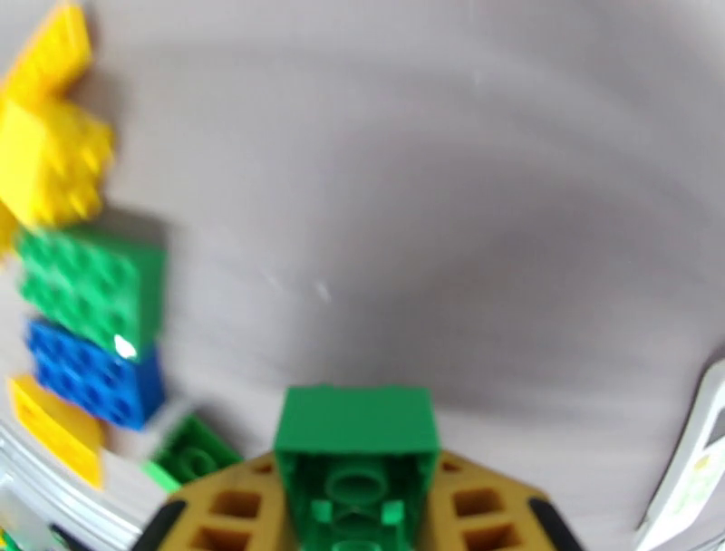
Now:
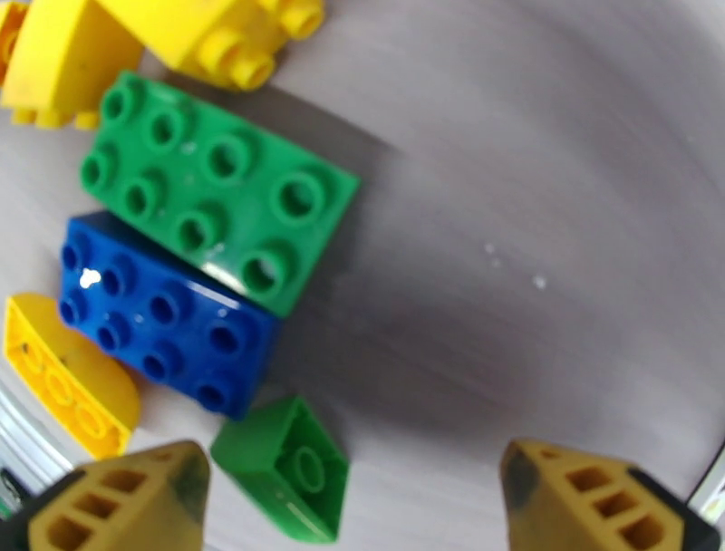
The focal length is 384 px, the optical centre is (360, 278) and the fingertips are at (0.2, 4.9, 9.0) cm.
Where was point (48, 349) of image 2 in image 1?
[39, 408]
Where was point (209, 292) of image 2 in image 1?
[94, 351]
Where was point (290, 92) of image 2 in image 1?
[120, 209]
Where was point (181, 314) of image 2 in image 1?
[86, 368]
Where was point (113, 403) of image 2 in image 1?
[83, 436]
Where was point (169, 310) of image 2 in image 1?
[80, 367]
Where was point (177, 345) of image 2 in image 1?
[93, 389]
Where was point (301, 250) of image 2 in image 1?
[121, 315]
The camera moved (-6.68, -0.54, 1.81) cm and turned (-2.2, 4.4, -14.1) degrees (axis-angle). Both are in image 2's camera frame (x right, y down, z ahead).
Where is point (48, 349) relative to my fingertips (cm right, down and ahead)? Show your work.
Match in image 1: (39, 408)
Lens distortion: too large to triangulate
Estimated depth ~ 8.2 cm
Right of the camera ~ -9.5 cm
Down from the camera ~ 2.2 cm
From the fingertips = (right, down, depth) - fingertips = (-9.5, 2.2, 8.2) - (0.2, 4.9, 9.0) = (-9.7, -2.7, -0.8) cm
Between the fingers? no
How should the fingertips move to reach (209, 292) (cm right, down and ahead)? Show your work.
Match in image 1: (94, 351)
Lens distortion: too large to triangulate
Estimated depth ~ 7.5 cm
Right of the camera ~ -3.2 cm
Down from the camera ~ 0.3 cm
From the fingertips = (right, down, depth) - fingertips = (-3.2, 0.3, 7.5) - (0.2, 4.9, 9.0) = (-3.4, -4.6, -1.5) cm
Between the fingers? no
